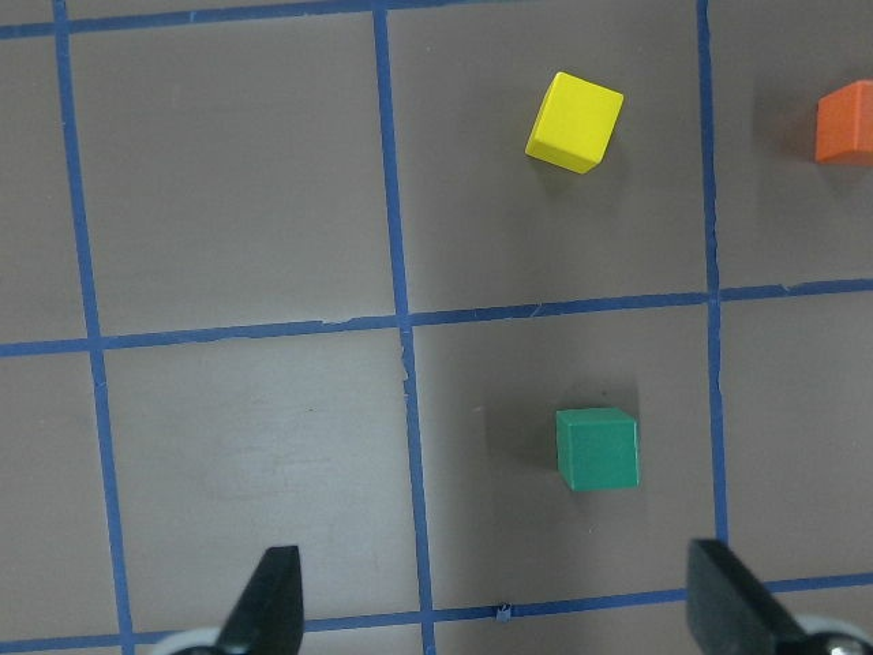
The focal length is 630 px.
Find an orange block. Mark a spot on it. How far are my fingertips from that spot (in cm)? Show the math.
Where the fingertips would meet: at (489, 556), depth ~ 16.0 cm
Orange block: at (849, 123), depth ~ 44.5 cm
Ahead = object depth - fingertip depth = 44.5 - 16.0 = 28.5 cm
Right of the fingertips ~ 27.6 cm
Down from the fingertips ~ -20.2 cm
Straight-line distance = sqrt(ahead**2 + right**2 + down**2) = sqrt(28.5**2 + 27.6**2 + (-20.2)**2) = 44.5 cm
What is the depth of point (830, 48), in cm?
47.8
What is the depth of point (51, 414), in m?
0.491
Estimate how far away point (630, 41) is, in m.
0.476
